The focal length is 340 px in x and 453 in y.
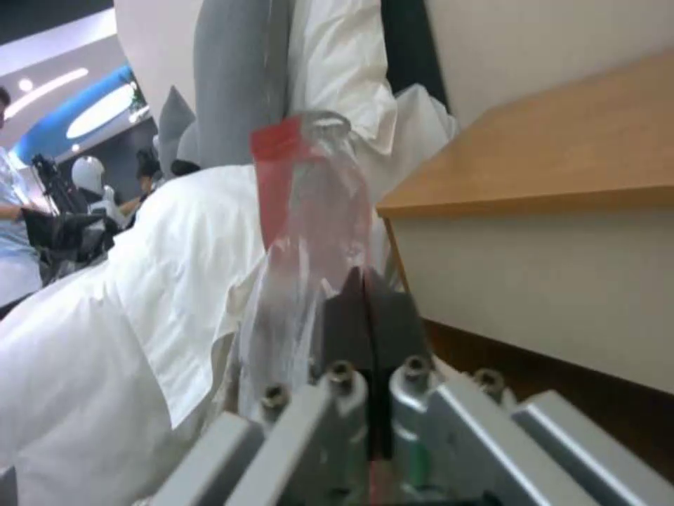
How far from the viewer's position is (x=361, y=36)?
0.670m

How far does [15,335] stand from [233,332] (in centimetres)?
26.3

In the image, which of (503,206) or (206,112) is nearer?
(503,206)

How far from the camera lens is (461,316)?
489 millimetres

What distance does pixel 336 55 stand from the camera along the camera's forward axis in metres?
0.667

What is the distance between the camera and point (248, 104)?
25.10 inches

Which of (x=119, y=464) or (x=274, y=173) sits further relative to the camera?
(x=119, y=464)

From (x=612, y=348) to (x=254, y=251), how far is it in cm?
38.8

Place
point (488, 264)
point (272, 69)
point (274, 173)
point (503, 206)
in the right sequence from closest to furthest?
point (274, 173)
point (503, 206)
point (488, 264)
point (272, 69)

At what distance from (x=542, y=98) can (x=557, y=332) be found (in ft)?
1.079

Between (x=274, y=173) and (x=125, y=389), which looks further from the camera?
(x=125, y=389)

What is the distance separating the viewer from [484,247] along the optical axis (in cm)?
40.6

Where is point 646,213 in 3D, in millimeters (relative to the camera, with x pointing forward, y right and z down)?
(267, 244, -25)

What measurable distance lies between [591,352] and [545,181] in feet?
0.482

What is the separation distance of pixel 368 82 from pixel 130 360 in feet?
1.761

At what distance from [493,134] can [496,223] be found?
0.200 meters

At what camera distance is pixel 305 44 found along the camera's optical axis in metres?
0.687

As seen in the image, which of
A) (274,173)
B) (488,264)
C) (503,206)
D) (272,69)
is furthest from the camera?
(272,69)

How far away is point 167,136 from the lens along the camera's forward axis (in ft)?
4.137

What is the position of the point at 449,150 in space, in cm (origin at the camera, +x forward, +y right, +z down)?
(58.3, 19.1, -13.5)

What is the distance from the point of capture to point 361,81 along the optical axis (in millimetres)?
664

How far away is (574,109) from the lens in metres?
0.442

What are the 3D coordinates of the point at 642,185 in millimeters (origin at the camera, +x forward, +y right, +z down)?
(250, 226, -39)
